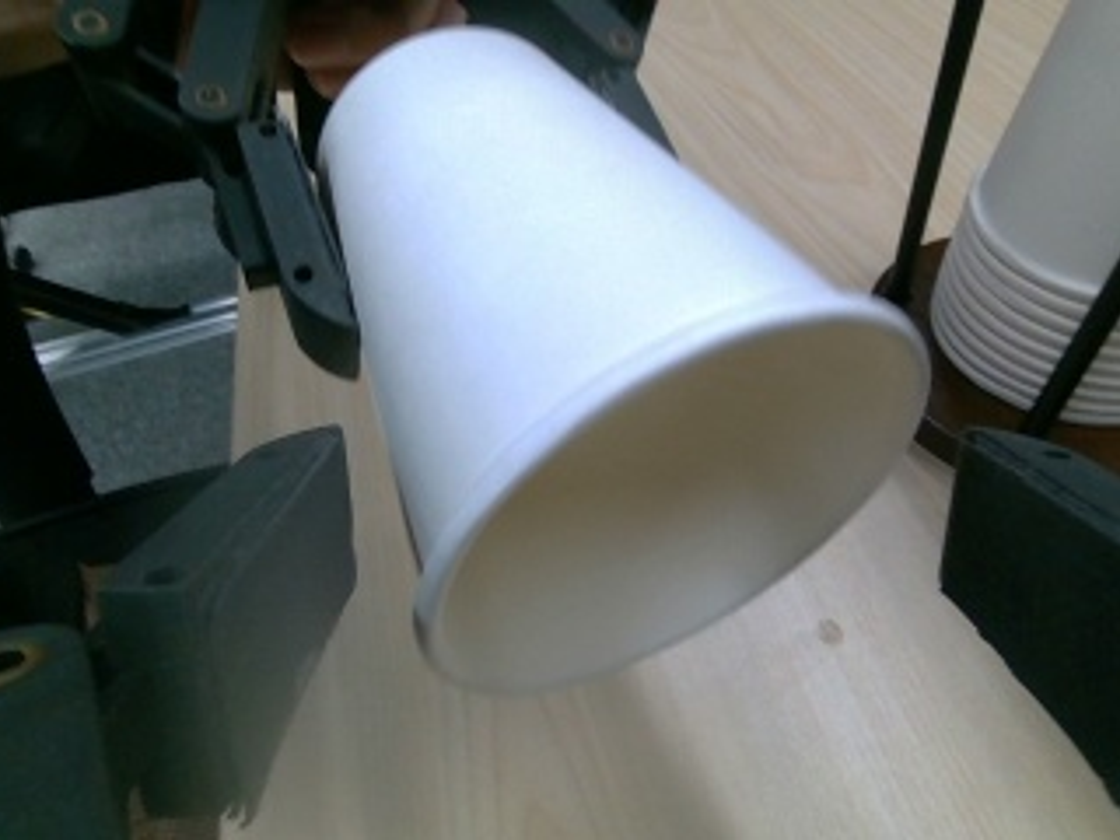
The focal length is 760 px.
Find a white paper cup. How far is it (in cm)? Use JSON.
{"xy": [649, 323], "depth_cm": 7.1}
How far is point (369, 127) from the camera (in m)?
0.117
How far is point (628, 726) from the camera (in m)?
0.178
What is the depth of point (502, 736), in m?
0.179
